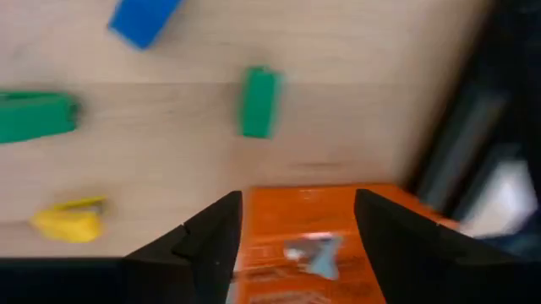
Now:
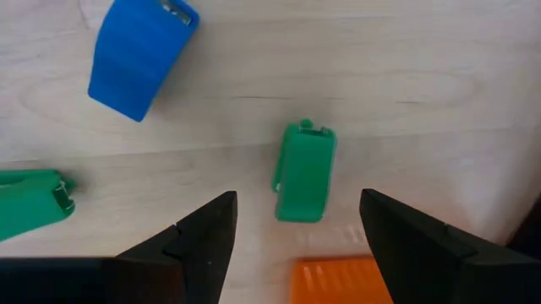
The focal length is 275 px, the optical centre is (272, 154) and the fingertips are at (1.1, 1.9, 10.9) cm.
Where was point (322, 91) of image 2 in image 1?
[270, 44]
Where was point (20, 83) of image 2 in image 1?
[48, 15]
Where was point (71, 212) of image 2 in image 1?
[75, 127]
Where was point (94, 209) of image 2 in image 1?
[94, 129]
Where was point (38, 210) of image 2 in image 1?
[48, 123]
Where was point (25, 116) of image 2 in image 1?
[45, 44]
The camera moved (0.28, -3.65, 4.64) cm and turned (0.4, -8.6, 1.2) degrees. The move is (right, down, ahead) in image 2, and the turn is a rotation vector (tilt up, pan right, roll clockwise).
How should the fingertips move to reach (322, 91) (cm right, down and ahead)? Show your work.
In image 1: (270, 44)
Lens distortion: small
Without the rotation = (270, 44) rotated by (-0.4, 8.6, -1.2) degrees = (309, 45)
Disparity in y = 45 - 91 = -46 px
Pixels from centre = 45 - 154 = -109 px
Depth = (focal length * move down - pixels from centre * move ahead) / disparity = (275 * (-3.65) - (-109) * 4.64) / (-46) = (-1003.75 - (-505.76)) / (-46) = -497.99 / (-46) = 10.8 cm
Right of the camera = (x - centre x) * depth / focal length = (322 - 272) * 10.8 / 275 = 2.0 cm
Down from the camera = (y - centre y) * depth / focal length = (91 - 154) * 10.8 / 275 = -2.5 cm
From the fingertips = (right, down, depth) - fingertips = (2.0, -2.5, 10.8) - (1.1, 1.9, 10.9) = (0.9, -4.4, -0.1) cm
Between the fingers? no
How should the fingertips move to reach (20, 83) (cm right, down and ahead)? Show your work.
In image 1: (48, 15)
Lens distortion: small
Without the rotation = (48, 15) rotated by (-0.4, 8.6, -1.2) degrees = (108, 35)
Disparity in x = 108 - 20 = 88 px
Pixels from centre = 108 - 272 = -164 px
Depth = (focal length * move right - pixels from centre * move ahead) / disparity = (275 * 0.28 - (-164) * 4.64) / 88 = (77 - (-760.96)) / 88 = 837.96 / 88 = 9.5 cm
Right of the camera = (x - centre x) * depth / focal length = (20 - 272) * 9.5 / 275 = -8.7 cm
Down from the camera = (y - centre y) * depth / focal length = (83 - 154) * 9.5 / 275 = -2.5 cm
From the fingertips = (right, down, depth) - fingertips = (-8.7, -2.5, 9.5) - (1.1, 1.9, 10.9) = (-9.8, -4.4, -1.4) cm
Between the fingers? no
